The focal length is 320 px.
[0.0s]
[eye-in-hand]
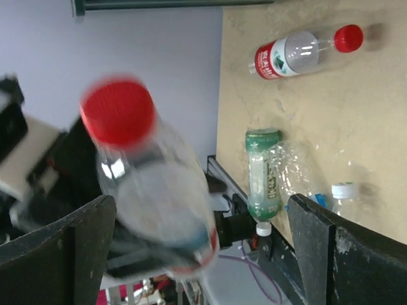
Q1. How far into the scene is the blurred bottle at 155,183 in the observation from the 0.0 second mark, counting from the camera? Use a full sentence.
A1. Relative to the camera, the blurred bottle at 155,183 in the observation from the 0.0 second mark sits at a depth of 175 millimetres.

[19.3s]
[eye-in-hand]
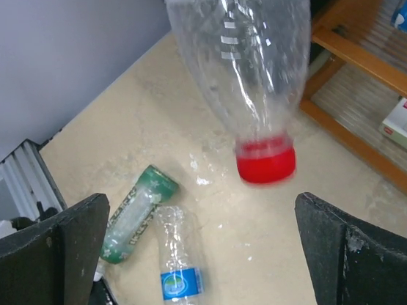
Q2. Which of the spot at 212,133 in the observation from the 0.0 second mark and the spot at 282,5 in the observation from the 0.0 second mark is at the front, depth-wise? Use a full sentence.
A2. Looking at the spot at 212,133 in the observation from the 0.0 second mark and the spot at 282,5 in the observation from the 0.0 second mark, the camera sits closer to the spot at 282,5 in the observation from the 0.0 second mark.

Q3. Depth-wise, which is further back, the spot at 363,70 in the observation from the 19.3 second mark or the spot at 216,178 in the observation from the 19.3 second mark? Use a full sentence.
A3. Looking at the spot at 363,70 in the observation from the 19.3 second mark and the spot at 216,178 in the observation from the 19.3 second mark, the one further back is the spot at 216,178 in the observation from the 19.3 second mark.

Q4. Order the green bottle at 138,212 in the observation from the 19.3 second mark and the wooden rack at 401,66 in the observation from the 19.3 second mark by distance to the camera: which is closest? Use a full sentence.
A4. In the depth comparison of the green bottle at 138,212 in the observation from the 19.3 second mark and the wooden rack at 401,66 in the observation from the 19.3 second mark, the closer one is the wooden rack.

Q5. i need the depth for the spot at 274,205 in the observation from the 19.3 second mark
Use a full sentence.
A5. The spot at 274,205 in the observation from the 19.3 second mark appears at a camera distance of 516 millimetres.

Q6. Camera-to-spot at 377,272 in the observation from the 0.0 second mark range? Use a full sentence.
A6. The image puts the spot at 377,272 in the observation from the 0.0 second mark at a depth of 71 millimetres.

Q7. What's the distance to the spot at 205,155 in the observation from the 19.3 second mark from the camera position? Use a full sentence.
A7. The spot at 205,155 in the observation from the 19.3 second mark is at a depth of 588 millimetres.

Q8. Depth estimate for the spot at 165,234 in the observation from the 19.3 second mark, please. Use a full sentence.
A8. The image puts the spot at 165,234 in the observation from the 19.3 second mark at a depth of 502 millimetres.

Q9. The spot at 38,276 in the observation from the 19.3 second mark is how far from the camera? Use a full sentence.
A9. The spot at 38,276 in the observation from the 19.3 second mark appears at a camera distance of 86 millimetres.

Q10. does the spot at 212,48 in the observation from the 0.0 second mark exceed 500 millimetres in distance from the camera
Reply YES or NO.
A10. YES

